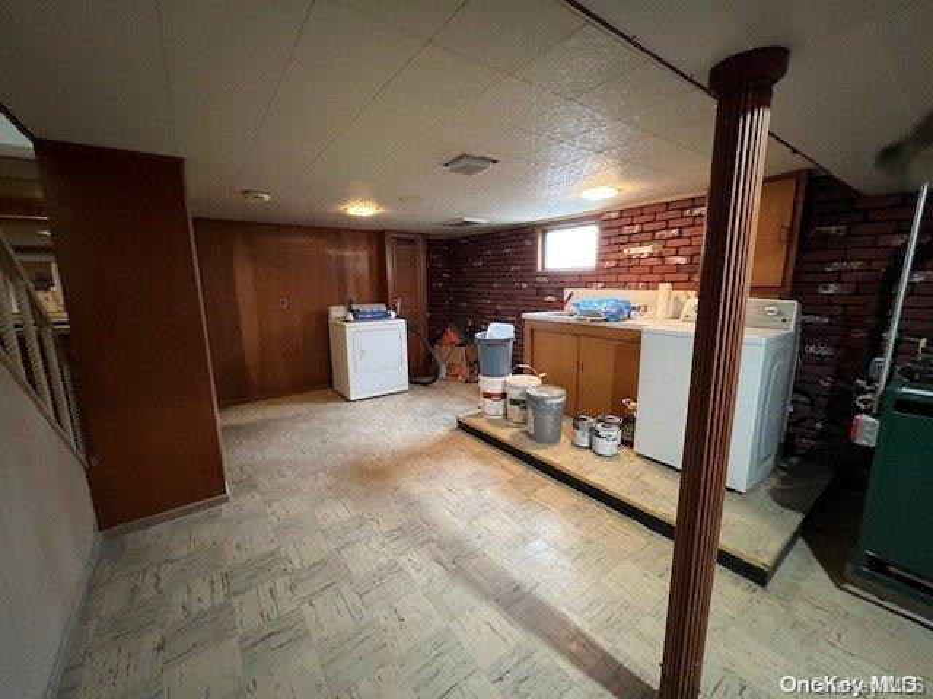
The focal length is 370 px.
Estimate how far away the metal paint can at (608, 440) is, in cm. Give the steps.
Opposite edges: (606, 423), (606, 457)
Real size ~ 25.1 cm
Size in pixels = 457 - 423 = 34 px
Distance = focal length * real size / size in pixels = 370 * 25.1 / 34 = 273.1 cm
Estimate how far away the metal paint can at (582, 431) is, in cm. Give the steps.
Opposite edges: (584, 415), (580, 448)
Real size ~ 25.5 cm
Size in pixels = sqrt((584 - 580)**2 + (448 - 415)**2) = 33 px
Distance = focal length * real size / size in pixels = 370 * 25.5 / 33 = 285.9 cm
